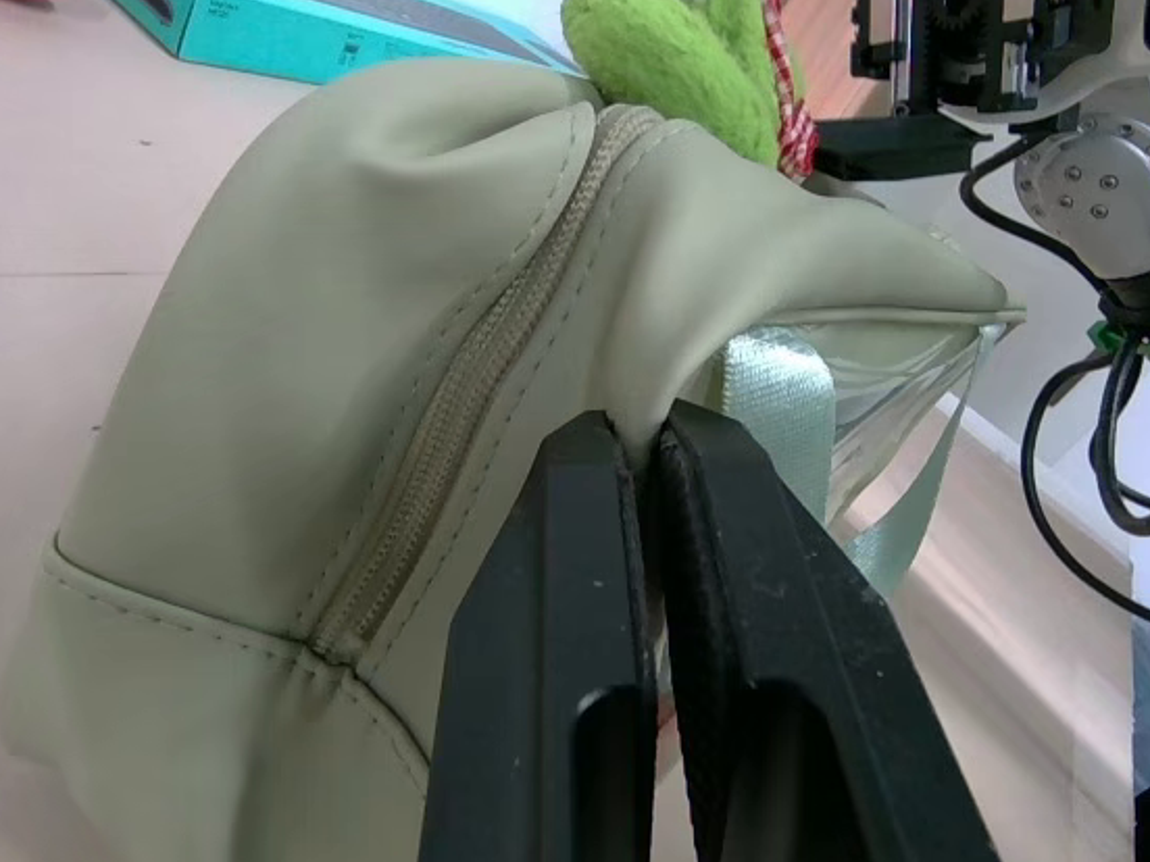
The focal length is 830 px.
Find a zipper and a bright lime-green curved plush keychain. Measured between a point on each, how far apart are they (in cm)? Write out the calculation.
Zipper: pixel (492, 346), depth ≈ 11.1 cm
Bright lime-green curved plush keychain: pixel (665, 26), depth ≈ 13.2 cm
Offset across the image ≈ 5.9 cm
Depth offset = 13.2 − 11.1 = 2.1 cm
Total distance = √(offset across the image² + depth offset²) = √(5.9² + 2.1²) = 6.3 cm
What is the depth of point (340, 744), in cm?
11.7
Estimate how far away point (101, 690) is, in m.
0.119
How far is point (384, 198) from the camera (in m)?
0.107
